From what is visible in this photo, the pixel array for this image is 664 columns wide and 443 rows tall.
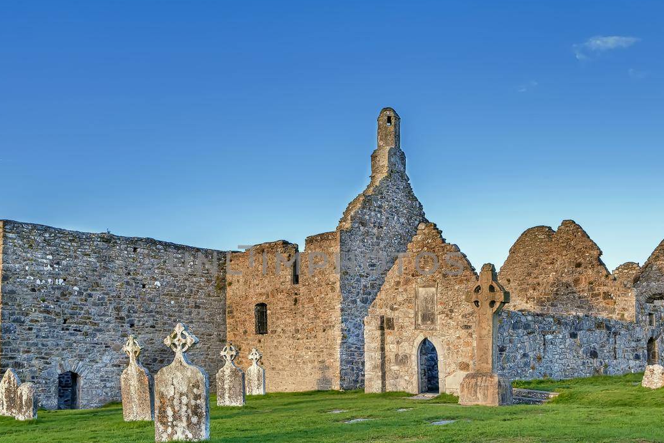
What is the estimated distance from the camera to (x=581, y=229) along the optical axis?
30.2 m

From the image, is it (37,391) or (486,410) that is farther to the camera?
(37,391)

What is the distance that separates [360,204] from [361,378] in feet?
20.0

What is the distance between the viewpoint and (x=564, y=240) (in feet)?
100

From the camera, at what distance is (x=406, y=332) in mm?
21827

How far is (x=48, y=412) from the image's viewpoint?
19.7 meters

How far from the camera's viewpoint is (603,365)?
24.5 meters

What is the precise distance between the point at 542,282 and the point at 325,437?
2120 centimetres

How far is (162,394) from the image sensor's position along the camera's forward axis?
36.3ft

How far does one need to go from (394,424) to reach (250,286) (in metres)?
16.3

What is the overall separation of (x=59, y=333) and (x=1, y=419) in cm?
640

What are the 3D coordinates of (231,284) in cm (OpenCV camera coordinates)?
(-387, 243, 2906)

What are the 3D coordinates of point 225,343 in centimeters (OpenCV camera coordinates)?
(-414, 477, 2923)

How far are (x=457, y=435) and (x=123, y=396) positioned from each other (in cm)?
741

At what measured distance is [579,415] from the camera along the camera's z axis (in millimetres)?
13861

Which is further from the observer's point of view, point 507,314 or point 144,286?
point 144,286

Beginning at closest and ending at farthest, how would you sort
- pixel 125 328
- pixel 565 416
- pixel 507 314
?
pixel 565 416 → pixel 507 314 → pixel 125 328

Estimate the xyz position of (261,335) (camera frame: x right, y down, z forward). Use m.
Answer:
(-2.63, 4.26, 28.09)

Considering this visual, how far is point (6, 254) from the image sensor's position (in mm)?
22344

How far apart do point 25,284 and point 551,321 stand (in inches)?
626

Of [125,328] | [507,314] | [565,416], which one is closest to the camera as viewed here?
[565,416]

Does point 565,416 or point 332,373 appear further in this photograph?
point 332,373

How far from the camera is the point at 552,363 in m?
22.4
